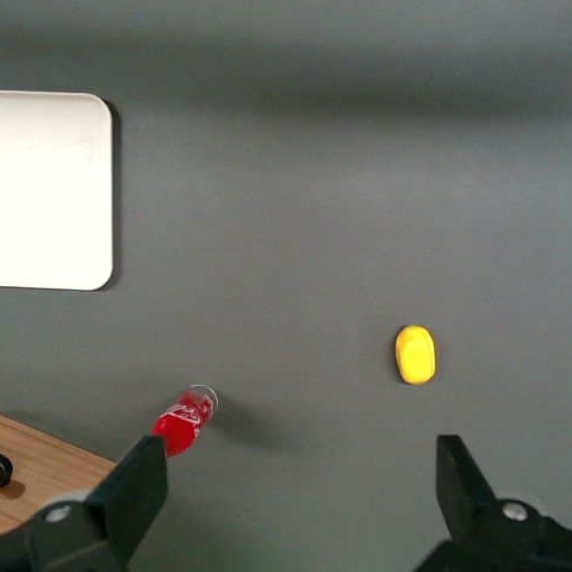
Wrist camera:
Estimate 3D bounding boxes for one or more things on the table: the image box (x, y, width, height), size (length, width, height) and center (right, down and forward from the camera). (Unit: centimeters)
1. yellow computer mouse: [396, 325, 40, 60]; [7.5, 4.8, 4.2]; [17.5, 9.1, 61.7] cm

